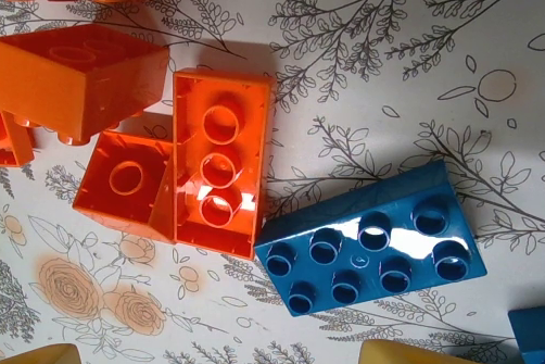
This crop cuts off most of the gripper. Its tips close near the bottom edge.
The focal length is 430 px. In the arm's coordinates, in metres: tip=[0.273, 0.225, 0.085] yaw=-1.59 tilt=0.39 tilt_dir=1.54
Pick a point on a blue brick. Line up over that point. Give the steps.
Blue brick: pixel (369, 249)
Spot straight below the gripper: (280, 241)
Error right in the image ≈ 0.028 m
Error up in the image ≈ 0.006 m
Image right, in the arm's axes = (cos(yaw), sin(yaw)) = (cos(-1.59), sin(-1.59)) = (-0.019, -1.000)
Image up, in the arm's axes = (-sin(yaw), cos(yaw)) = (1.000, -0.019)
Move = error right × image right + error up × image up = 0.028 × (-0.019, -1.000) + 0.006 × (1.000, -0.019) = (0.005, -0.028) m
New position = tip + move = (0.273, 0.225) + (0.005, -0.028) = (0.278, 0.197) m
Length of the move = √(0.005² + (-0.028)²) = 0.028 m
Lined up before the move (within 0.02 m)? 0.028 ≥ 0.02, so no
